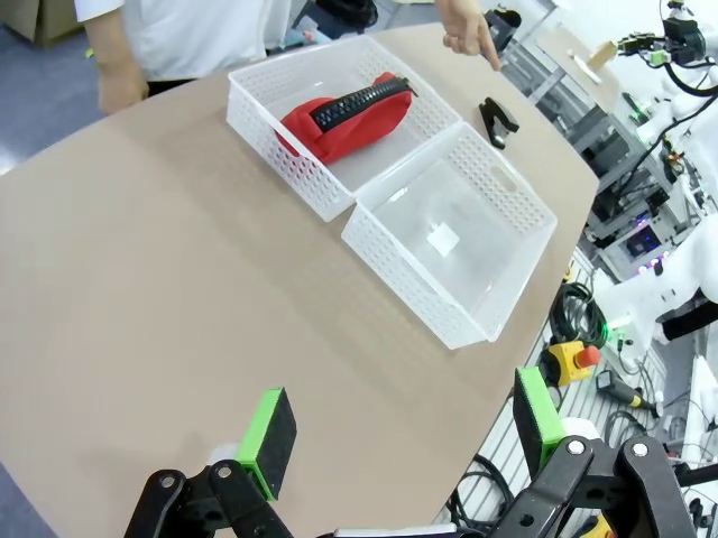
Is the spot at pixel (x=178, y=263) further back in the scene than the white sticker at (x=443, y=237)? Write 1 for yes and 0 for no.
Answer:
0
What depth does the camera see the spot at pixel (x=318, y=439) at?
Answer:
About 367 mm.
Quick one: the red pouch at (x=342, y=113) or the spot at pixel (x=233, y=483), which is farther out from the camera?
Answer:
The red pouch at (x=342, y=113) sits farther back.
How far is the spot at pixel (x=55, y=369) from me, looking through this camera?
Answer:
Close to 285 mm.
